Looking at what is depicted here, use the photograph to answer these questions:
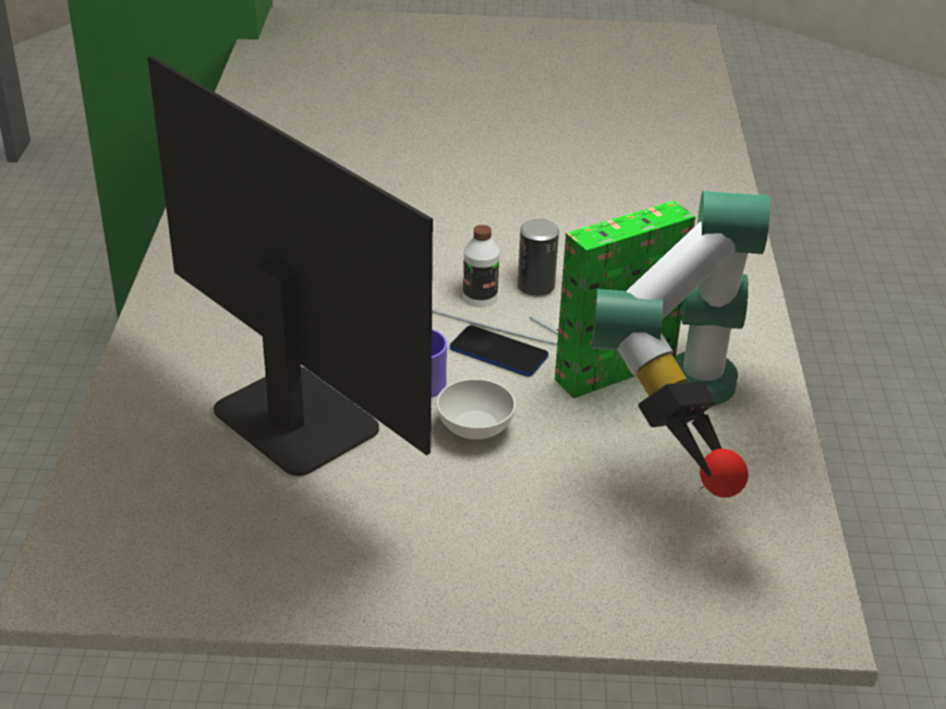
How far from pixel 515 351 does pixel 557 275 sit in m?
0.250

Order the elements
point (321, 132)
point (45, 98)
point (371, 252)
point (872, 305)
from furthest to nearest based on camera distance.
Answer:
point (45, 98) > point (872, 305) > point (321, 132) > point (371, 252)

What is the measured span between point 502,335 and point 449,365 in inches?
4.41

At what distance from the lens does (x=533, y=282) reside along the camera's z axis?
92.69 inches

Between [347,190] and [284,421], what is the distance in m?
0.464

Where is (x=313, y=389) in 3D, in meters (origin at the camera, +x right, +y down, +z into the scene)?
(-0.246, 0.054, 2.141)

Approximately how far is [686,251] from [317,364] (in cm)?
54.2

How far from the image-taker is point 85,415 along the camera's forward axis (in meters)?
2.091

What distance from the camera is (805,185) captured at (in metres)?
4.577

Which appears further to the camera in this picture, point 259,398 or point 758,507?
point 259,398

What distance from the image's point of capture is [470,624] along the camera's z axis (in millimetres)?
1776

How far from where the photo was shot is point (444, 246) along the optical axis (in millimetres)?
2497

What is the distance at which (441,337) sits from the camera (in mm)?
2149

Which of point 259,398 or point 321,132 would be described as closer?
point 259,398

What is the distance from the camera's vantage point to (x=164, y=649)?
1.757m

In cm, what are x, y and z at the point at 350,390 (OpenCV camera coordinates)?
(-17.0, 5.0, 192.8)

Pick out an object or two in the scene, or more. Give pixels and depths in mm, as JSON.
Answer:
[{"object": "bottle", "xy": [480, 269], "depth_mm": 2299}]

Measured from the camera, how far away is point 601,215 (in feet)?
8.526
